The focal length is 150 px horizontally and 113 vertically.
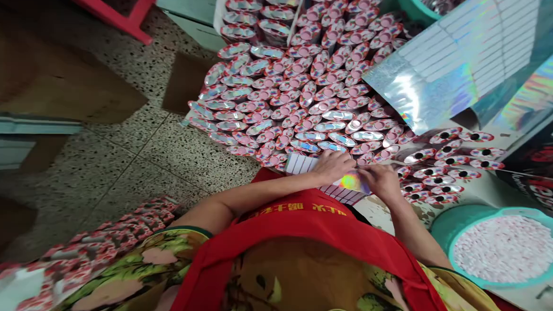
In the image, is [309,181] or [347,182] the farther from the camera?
[347,182]

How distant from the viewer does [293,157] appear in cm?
40.5

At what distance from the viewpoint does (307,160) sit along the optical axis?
394mm

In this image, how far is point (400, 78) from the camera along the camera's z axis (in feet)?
0.994

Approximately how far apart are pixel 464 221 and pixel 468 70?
499 millimetres

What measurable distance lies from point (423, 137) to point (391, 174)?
0.690ft

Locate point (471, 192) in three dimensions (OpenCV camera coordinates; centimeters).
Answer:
(65.1, 16.3, 40.0)

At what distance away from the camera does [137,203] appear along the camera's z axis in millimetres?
1545

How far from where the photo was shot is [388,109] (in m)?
0.350

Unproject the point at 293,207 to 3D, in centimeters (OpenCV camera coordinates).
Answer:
(3.6, 13.3, 28.5)

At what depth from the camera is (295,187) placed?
0.309 meters

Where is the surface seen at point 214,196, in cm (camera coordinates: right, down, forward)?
(-10.9, 10.0, 29.0)

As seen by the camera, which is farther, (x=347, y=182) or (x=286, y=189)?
(x=347, y=182)

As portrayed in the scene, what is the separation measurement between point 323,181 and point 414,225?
21.0cm

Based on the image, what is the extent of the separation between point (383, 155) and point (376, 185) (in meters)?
0.132

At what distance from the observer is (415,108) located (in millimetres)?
312

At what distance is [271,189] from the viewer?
0.306 metres

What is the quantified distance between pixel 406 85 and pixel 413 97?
0.040 meters

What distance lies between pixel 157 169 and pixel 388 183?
1.656 metres

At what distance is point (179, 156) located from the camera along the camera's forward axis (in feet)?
4.341
